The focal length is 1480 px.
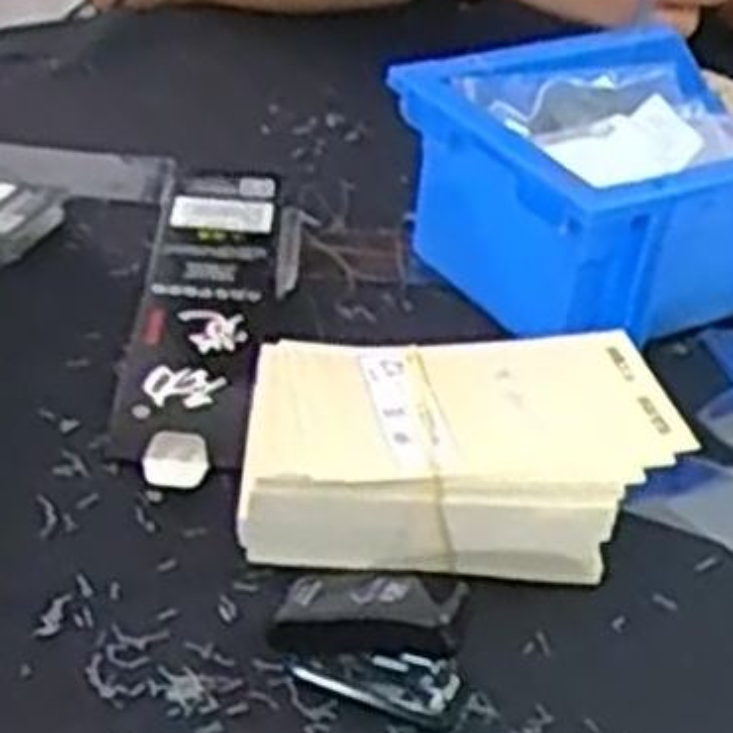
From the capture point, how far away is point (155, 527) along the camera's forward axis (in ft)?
1.513

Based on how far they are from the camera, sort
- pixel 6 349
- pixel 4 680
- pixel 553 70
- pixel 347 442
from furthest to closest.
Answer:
pixel 553 70
pixel 6 349
pixel 347 442
pixel 4 680

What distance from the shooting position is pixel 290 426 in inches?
18.01

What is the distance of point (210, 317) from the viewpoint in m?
0.554

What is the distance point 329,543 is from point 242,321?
5.28 inches

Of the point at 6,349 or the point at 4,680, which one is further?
the point at 6,349

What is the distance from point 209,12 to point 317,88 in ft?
0.356

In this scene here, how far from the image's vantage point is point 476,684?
0.416 metres

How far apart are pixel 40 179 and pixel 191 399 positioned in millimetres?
168

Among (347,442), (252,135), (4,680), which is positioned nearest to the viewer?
(4,680)

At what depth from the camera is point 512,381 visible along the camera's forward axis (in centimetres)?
47.8

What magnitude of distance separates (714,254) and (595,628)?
0.591ft

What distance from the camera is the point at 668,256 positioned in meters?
0.546

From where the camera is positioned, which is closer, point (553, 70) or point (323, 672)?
point (323, 672)

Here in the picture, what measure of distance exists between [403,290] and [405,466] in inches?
6.74

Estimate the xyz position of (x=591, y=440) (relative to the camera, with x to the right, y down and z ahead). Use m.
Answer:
(0.068, 0.023, 0.451)

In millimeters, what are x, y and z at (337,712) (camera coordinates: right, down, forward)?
(-8, 96, 406)

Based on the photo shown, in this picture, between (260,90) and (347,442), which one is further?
(260,90)

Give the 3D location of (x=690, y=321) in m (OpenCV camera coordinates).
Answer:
(0.127, -0.017, 0.587)

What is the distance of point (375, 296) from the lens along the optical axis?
59.7 centimetres

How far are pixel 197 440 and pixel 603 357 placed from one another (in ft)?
0.451

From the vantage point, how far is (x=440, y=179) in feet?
1.925

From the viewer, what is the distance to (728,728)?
1.374 feet
